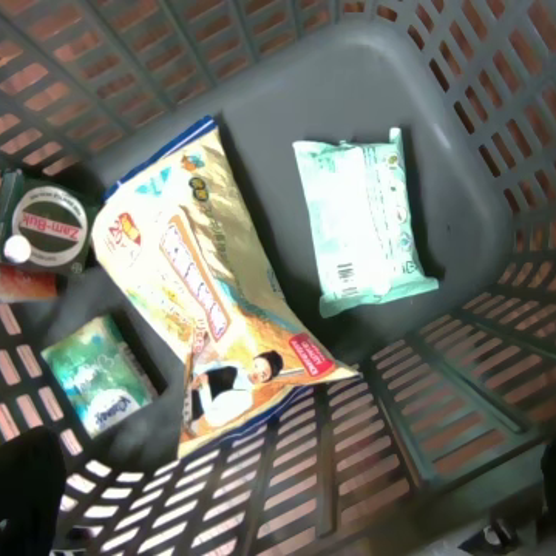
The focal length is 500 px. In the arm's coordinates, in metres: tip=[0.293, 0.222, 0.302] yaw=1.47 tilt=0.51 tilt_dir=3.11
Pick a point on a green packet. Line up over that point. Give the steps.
Green packet: pixel (372, 275)
Where the gripper would land: (310, 353)
Offset right in the image ≈ 0.042 m
Offset up in the image ≈ 0.050 m
Image right, in the arm's axes = (cos(yaw), sin(yaw)) = (cos(1.47), sin(1.47)) = (0.101, 0.995)
Image up, in the arm's axes = (-sin(yaw), cos(yaw)) = (-0.995, 0.101)
Move = offset right × image right + offset up × image up = 0.042 × (0.101, 0.995) + 0.050 × (-0.995, 0.101) = (-0.046, 0.047) m
Target = tip + move = (0.293, 0.222) + (-0.046, 0.047) = (0.247, 0.269) m
Length of the move = √((-0.046)² + 0.047²) = 0.066 m
Lined up before moving (within 0.02 m)? 0.066 ≥ 0.02, so no
